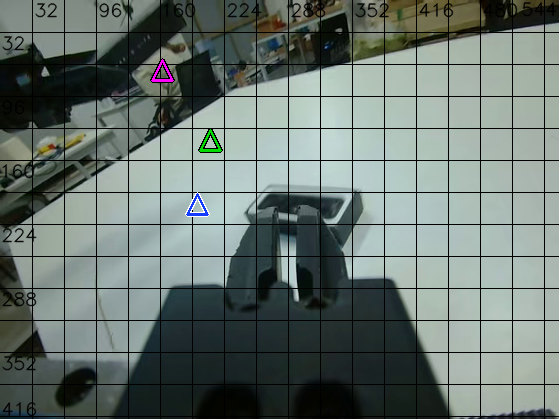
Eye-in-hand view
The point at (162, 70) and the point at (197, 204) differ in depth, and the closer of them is the point at (197, 204).
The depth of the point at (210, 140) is 56.3 centimeters.
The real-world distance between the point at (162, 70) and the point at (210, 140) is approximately 196.4 centimeters.
